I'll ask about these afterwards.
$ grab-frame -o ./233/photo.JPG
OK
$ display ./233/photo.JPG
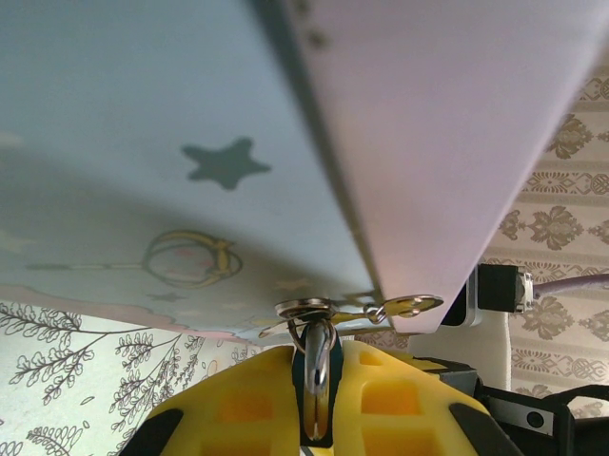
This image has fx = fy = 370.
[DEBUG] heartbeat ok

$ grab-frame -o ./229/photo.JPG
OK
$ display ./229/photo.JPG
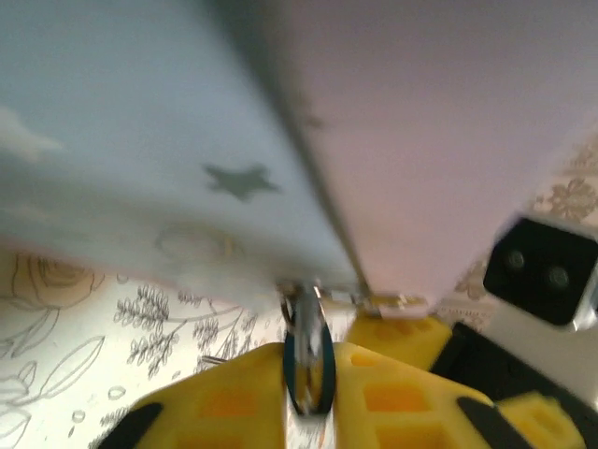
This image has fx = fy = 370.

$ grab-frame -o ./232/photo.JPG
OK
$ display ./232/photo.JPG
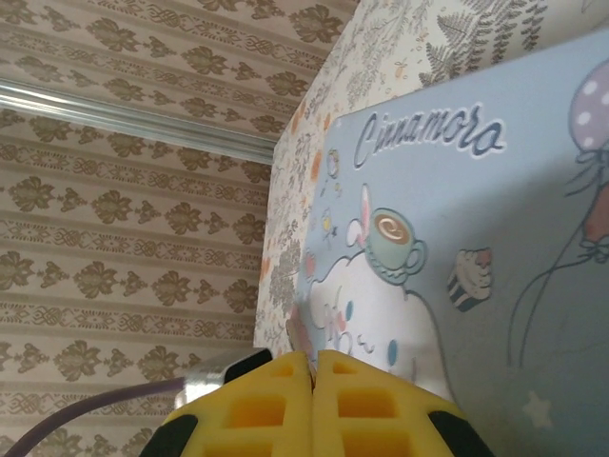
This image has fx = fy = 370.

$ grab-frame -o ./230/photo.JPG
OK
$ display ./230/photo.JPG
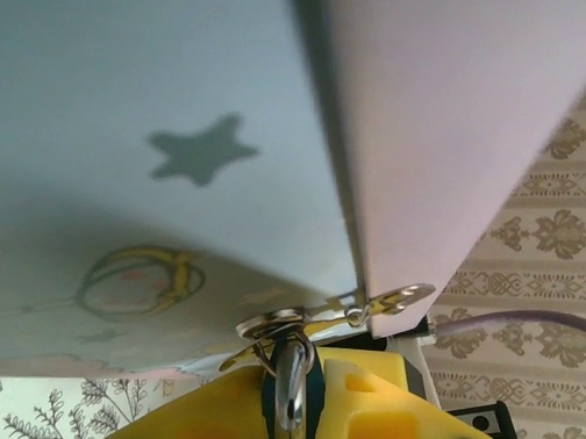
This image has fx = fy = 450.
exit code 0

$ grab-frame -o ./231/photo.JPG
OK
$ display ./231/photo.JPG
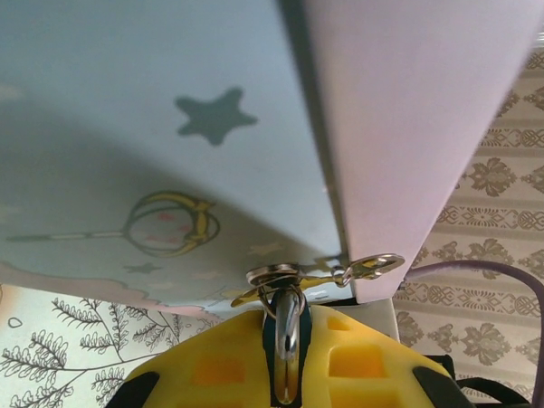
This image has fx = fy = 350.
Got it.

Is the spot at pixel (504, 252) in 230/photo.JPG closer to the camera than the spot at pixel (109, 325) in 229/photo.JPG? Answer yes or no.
No.
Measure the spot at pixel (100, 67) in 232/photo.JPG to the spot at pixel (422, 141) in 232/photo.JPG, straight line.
Around 68.1 centimeters.
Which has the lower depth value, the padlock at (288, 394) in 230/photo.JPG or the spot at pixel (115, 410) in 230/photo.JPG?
The padlock at (288, 394) in 230/photo.JPG.
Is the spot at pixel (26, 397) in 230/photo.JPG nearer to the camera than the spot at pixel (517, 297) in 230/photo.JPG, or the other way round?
The spot at pixel (26, 397) in 230/photo.JPG.
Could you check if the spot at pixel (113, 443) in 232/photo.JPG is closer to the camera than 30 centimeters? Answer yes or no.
No.
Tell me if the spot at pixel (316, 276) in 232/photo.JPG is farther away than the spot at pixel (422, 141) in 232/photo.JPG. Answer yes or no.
Yes.
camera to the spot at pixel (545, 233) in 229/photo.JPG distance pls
Around 15.0 centimeters.
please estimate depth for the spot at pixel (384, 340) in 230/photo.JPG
Around 20.6 centimeters.
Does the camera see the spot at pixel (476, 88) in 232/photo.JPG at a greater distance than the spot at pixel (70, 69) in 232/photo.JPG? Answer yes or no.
No.
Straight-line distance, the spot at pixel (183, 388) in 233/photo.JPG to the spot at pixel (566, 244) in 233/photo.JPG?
Around 60.5 centimeters.
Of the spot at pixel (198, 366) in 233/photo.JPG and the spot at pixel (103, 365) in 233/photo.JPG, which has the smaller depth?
The spot at pixel (103, 365) in 233/photo.JPG.
